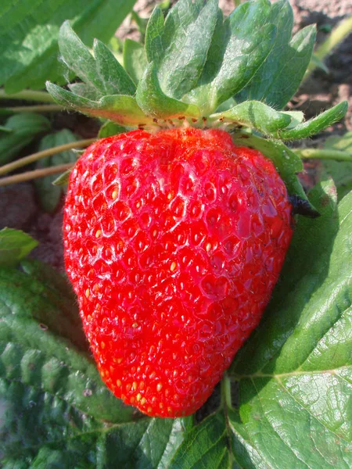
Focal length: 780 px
Could you tell me the width of the ripe red strawberry at column 172, row 259, in centimetres? Just the number.
3.6
